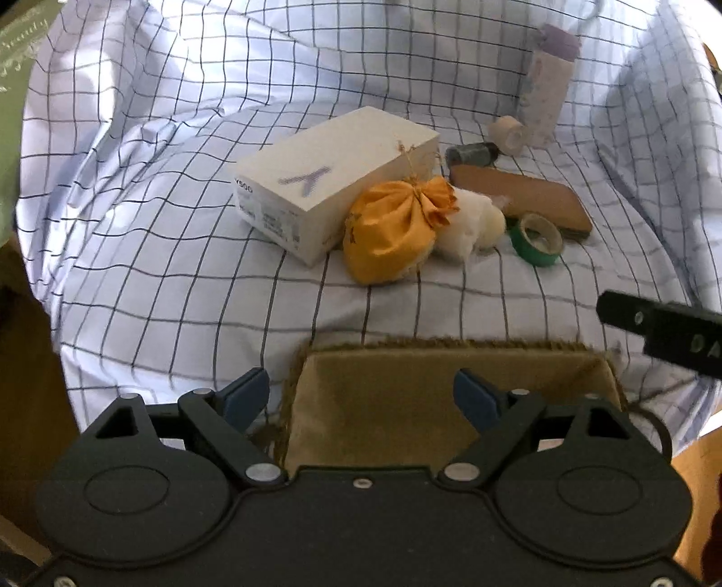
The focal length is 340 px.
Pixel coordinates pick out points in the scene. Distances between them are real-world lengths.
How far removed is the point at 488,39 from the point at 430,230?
15.07 inches

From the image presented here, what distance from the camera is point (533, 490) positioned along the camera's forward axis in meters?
0.05

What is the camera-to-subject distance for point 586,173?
1.172ft

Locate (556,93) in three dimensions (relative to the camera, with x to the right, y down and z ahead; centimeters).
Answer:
(25.7, -26.9, 33.6)

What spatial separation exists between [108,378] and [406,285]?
24.7 centimetres

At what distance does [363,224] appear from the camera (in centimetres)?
21.5

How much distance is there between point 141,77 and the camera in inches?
12.25

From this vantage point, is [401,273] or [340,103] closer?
[401,273]

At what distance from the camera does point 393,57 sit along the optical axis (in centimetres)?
39.1

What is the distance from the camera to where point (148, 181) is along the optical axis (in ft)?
0.95

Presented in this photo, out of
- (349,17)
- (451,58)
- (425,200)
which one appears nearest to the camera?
(425,200)

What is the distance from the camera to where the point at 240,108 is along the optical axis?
0.40 meters

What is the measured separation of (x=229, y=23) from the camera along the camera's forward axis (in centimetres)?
31.6

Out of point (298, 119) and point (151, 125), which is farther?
point (298, 119)

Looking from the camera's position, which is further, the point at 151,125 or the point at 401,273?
the point at 151,125

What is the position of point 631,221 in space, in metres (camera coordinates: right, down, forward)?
(0.319, -0.087, 0.300)

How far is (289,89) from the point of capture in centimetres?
41.7

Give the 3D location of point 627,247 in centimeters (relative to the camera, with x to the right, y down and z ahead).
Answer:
(29.4, -5.3, 28.7)

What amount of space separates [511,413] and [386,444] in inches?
6.94

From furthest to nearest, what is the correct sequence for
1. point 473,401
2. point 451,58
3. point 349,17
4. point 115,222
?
1. point 451,58
2. point 349,17
3. point 115,222
4. point 473,401

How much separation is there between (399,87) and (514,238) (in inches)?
12.17

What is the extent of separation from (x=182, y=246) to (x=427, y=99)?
15.67 inches

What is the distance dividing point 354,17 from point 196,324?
0.43 m
